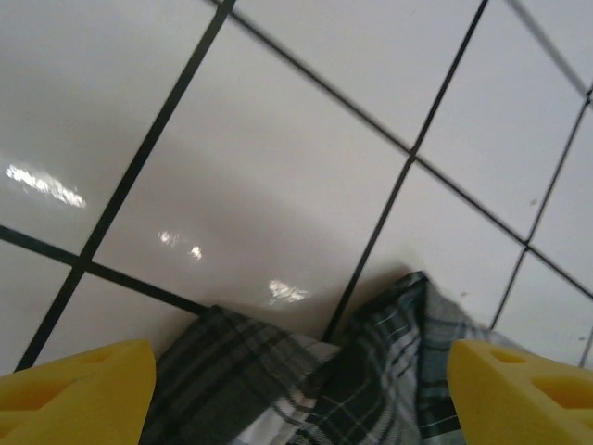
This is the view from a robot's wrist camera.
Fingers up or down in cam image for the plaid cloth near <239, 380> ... Down.
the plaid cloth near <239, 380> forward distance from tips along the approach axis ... 15 millimeters.
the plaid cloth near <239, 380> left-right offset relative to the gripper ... 19 millimeters to the left.
